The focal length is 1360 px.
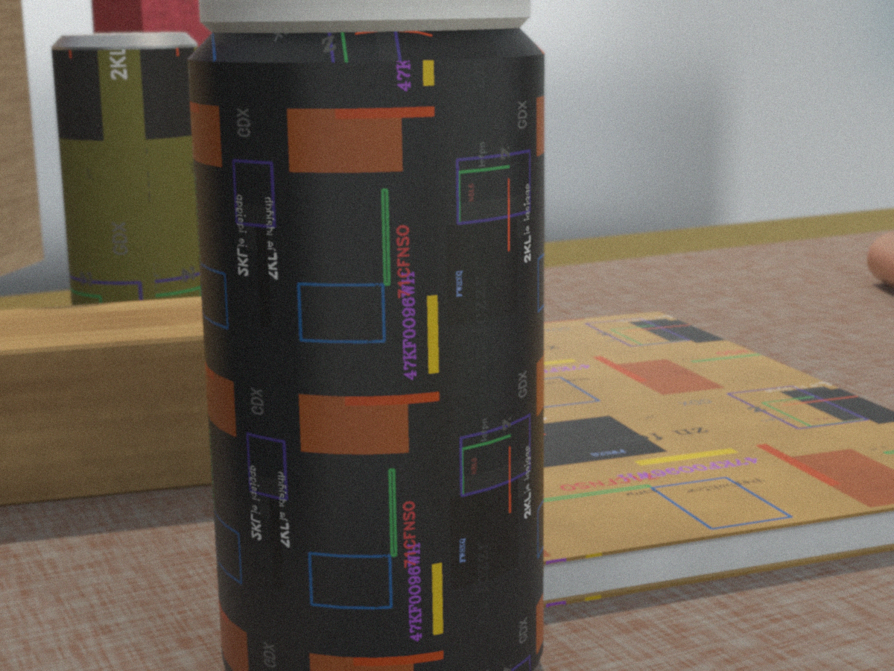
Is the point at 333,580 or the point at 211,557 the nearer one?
the point at 333,580

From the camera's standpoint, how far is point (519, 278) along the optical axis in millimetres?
260

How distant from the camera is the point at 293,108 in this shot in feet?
0.784

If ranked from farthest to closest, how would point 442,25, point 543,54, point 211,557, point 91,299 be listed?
point 91,299 → point 211,557 → point 543,54 → point 442,25

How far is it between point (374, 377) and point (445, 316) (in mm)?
17

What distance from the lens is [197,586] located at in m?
0.344

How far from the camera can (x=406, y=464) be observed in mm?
253

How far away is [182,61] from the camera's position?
0.493 metres

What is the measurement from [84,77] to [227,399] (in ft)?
0.845

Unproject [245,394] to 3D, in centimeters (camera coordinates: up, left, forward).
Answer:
(-1.1, 3.8, 25.9)

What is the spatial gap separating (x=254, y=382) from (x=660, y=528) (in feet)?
0.436

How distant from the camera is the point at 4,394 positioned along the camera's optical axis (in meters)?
0.394

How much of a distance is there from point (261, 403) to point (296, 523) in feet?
0.078

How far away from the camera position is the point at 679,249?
5.366m

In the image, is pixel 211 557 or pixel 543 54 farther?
pixel 211 557

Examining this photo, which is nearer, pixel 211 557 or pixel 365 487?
pixel 365 487

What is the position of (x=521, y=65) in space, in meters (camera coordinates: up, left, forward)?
(0.050, -0.014, 0.251)

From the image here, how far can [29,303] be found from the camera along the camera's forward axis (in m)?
4.542

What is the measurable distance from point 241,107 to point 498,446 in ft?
0.262

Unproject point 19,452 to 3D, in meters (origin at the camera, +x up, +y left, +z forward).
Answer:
(-0.034, 0.125, 0.398)

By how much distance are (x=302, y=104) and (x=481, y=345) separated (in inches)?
2.18

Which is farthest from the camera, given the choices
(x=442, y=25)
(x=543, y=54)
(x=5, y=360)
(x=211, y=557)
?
(x=5, y=360)

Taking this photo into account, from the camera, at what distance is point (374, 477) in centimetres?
25.3
